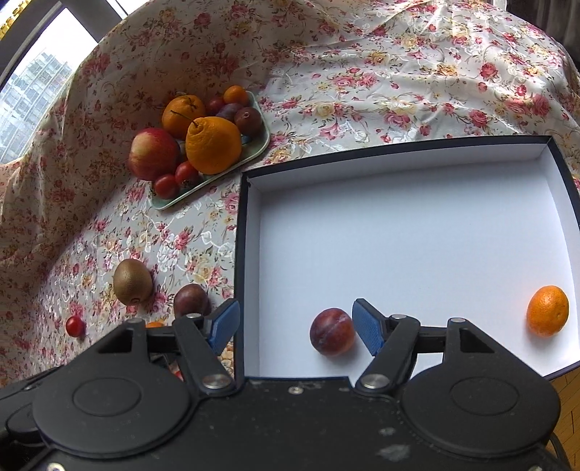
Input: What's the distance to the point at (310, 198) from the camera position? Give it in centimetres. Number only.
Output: 26.1
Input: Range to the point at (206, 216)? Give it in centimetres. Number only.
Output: 29.9
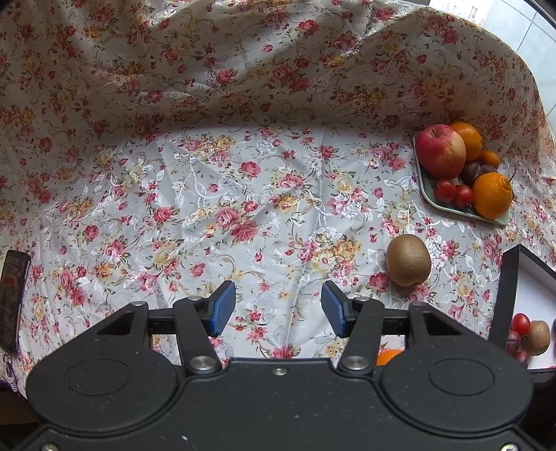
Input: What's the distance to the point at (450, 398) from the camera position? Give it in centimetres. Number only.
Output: 4.0
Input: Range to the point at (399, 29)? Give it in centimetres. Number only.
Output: 24.1
